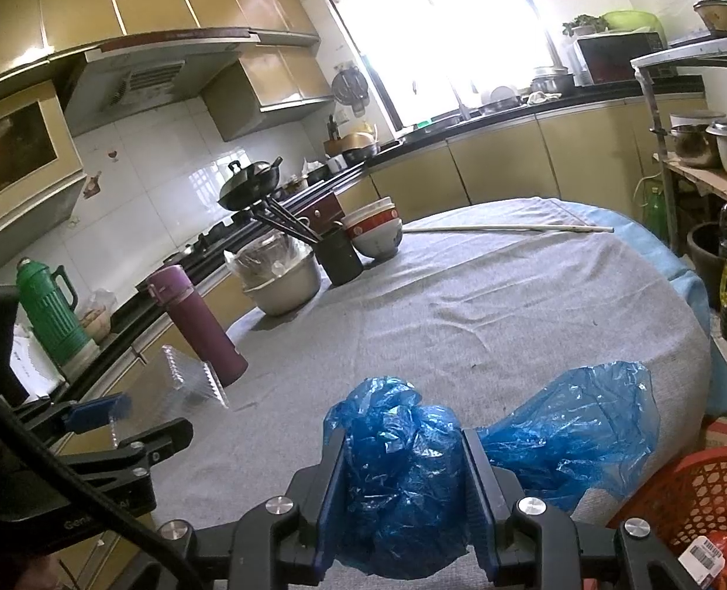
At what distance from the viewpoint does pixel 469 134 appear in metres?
1.451

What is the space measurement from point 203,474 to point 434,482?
39.1 cm

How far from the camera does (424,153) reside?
5.201 ft

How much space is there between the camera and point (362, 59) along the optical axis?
195.4 centimetres

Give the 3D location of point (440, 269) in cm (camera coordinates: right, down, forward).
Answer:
(12.2, -4.2, 56.7)

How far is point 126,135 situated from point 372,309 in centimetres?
147.3

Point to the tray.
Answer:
(190,378)

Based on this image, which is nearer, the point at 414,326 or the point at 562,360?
the point at 562,360

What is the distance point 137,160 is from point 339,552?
5.529ft

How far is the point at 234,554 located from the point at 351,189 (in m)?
1.634

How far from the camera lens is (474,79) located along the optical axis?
1.795 m

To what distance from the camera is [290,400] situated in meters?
0.434

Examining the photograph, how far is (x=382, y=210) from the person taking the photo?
70.0cm

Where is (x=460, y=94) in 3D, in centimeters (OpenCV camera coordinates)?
(49.0, -111.8, 170.8)

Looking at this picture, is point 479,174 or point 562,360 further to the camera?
point 479,174

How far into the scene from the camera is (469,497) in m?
0.087

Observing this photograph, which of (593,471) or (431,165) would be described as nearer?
(593,471)

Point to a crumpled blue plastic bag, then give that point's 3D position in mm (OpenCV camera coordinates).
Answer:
(400,492), at (10, 58, 95)

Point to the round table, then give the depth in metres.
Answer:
[482, 311], 0.409 metres

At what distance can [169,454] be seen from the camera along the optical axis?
16.4 centimetres
